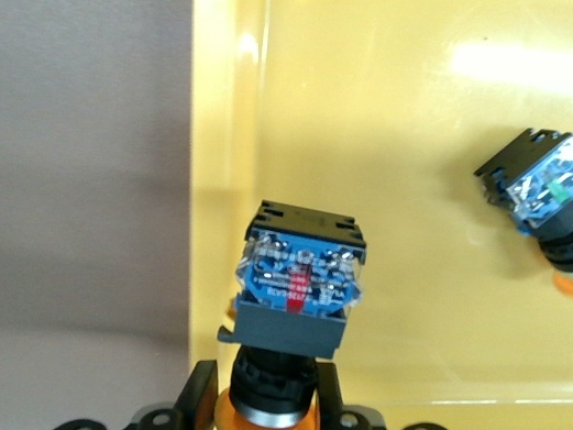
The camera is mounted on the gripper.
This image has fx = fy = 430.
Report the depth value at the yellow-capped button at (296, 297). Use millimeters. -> Approximately 119 millimeters.
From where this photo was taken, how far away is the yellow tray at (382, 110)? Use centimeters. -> It's roughly 18.6 centimeters from the lens.
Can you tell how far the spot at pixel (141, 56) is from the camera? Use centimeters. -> It's 17.2 centimeters away.
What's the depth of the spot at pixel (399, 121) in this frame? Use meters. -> Close to 0.188 meters.
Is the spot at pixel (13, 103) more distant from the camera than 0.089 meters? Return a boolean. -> True
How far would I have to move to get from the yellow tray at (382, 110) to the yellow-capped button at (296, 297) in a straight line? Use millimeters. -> They're about 103 millimeters apart.
